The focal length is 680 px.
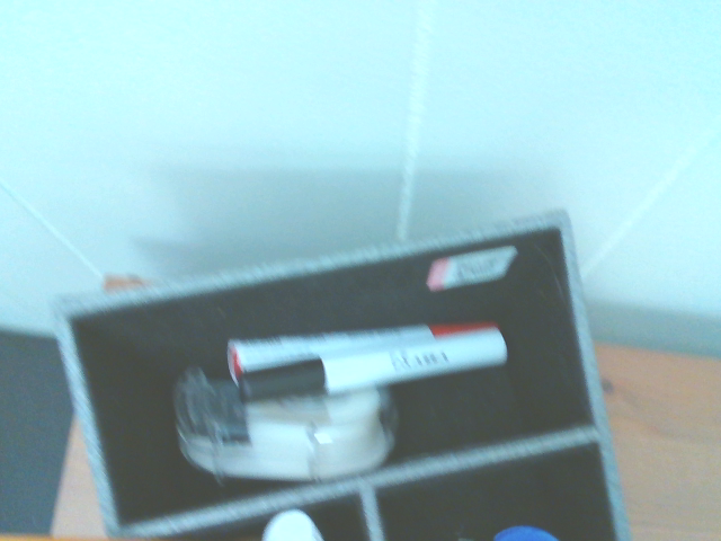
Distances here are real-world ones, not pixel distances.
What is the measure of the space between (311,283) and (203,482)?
121 millimetres

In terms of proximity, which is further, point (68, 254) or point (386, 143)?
point (68, 254)

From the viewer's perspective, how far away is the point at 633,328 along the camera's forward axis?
448mm

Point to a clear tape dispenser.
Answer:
(286, 434)

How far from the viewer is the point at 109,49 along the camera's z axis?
0.230 meters

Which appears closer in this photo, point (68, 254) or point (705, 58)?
point (705, 58)

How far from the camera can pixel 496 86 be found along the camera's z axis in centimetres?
23.3

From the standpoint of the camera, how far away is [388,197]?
0.315 m

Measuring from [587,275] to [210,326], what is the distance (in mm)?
217

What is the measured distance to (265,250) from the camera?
0.374m

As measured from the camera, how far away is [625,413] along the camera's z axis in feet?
1.176

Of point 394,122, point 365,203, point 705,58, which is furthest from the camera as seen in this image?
point 365,203

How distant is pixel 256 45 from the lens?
0.224 m

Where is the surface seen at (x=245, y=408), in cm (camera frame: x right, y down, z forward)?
(-4.8, 6.0, 28.3)

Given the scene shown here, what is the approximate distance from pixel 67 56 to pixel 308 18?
0.285 ft

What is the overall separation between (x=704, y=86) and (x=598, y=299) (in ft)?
0.673

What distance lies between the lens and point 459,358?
313mm

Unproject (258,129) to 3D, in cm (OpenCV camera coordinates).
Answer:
(-4.1, -5.3, 27.0)
